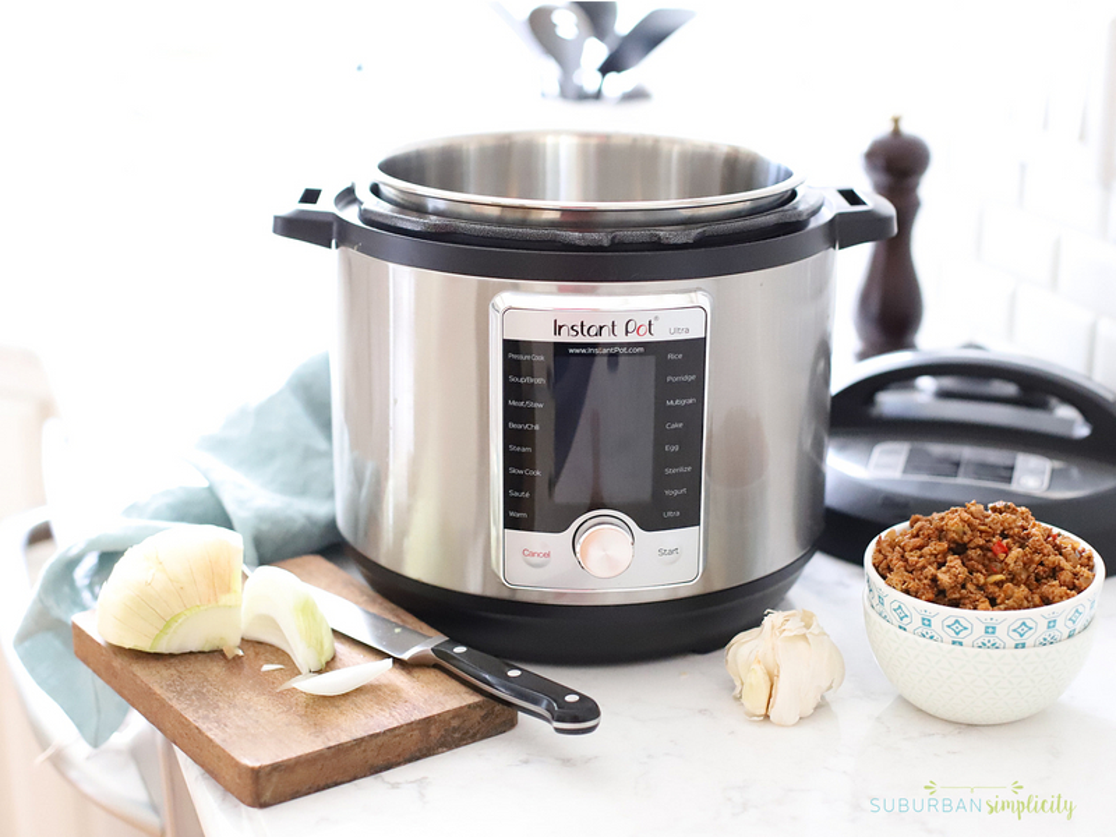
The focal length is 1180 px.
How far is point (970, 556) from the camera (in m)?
0.672
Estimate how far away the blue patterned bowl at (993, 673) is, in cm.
66.4
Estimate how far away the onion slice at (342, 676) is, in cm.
67.7
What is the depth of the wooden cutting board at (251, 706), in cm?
66.5
